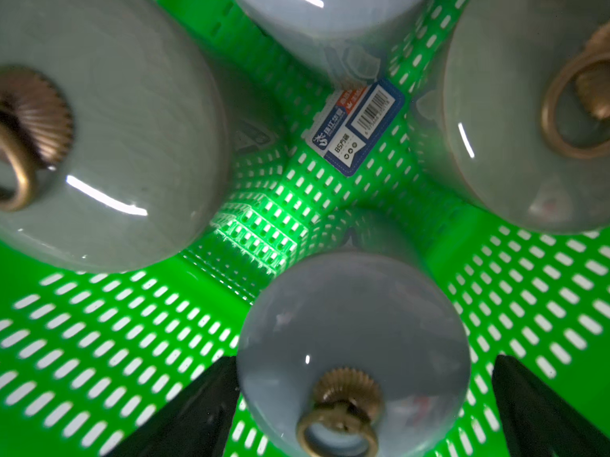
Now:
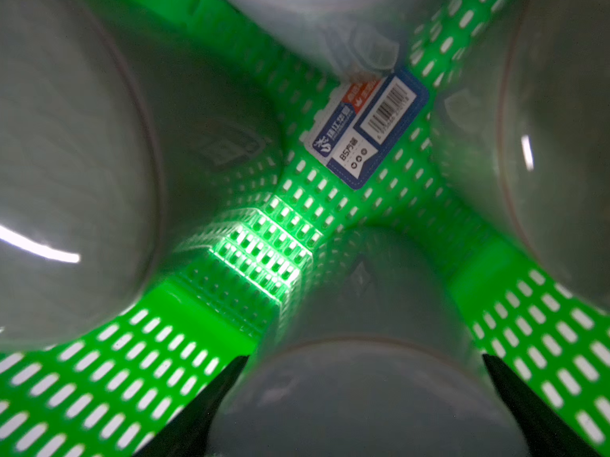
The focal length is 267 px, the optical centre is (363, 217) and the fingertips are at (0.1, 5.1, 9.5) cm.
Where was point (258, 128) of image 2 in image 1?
[268, 125]
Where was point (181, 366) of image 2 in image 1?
[188, 325]
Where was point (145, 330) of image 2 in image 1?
[155, 294]
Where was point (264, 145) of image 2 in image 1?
[273, 139]
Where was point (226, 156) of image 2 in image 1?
[240, 144]
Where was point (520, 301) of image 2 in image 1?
[483, 260]
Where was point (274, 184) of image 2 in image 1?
[279, 174]
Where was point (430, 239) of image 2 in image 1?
[409, 218]
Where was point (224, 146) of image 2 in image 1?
[238, 137]
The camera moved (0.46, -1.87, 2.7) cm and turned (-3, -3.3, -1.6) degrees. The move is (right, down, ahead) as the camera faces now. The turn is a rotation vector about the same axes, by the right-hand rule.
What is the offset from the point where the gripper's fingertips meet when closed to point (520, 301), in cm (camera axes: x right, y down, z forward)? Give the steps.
Match in image 1: (483, 260)
Lens distortion: small
Without the rotation = (483, 260) rotated by (3, 3.3, 1.6) degrees = (500, 250)
Disparity in y = 250 - 301 = -51 px
Pixels from centre = 250 - 217 = 33 px
Depth = (focal length · move down - pixels from centre · move ahead) / disparity = (267 · (-1.87) - 33 · 2.7) / (-51) = (-499.29 - 89.1) / (-51) = -588.39 / (-51) = 11.5 cm
Right of the camera ≈ 6.7 cm
Down from the camera ≈ 3.4 cm
From the fingertips = (right, down, depth) - fingertips = (6.7, 3.4, 11.5) - (0.1, 5.1, 9.5) = (6.6, -1.7, 2.0) cm
If I closed now, would that point be between the fingertips? no
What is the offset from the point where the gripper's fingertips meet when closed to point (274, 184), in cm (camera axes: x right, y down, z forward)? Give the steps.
Match in image 1: (279, 174)
Lens distortion: small
Without the rotation = (279, 174) rotated by (3, 3.3, 1.6) degrees = (296, 158)
Disparity in y = 158 - 184 = -26 px
Pixels from centre = 158 - 217 = -59 px
Depth = (focal length · move down - pixels from centre · move ahead) / disparity = (267 · (-1.87) - (-59) · 2.7) / (-26) = (-499.29 - (-159.3)) / (-26) = -339.99 / (-26) = 13.1 cm
Right of the camera = (x - centre x) · depth / focal length = (274 - 363) · 13.1 / 267 = -4.4 cm
Down from the camera = (y - centre y) · depth / focal length = (184 - 217) · 13.1 / 267 = -1.6 cm
From the fingertips = (right, down, depth) - fingertips = (-4.4, -1.6, 13.1) - (0.1, 5.1, 9.5) = (-4.5, -6.7, 3.6) cm
If I closed now, would that point be between the fingertips? no
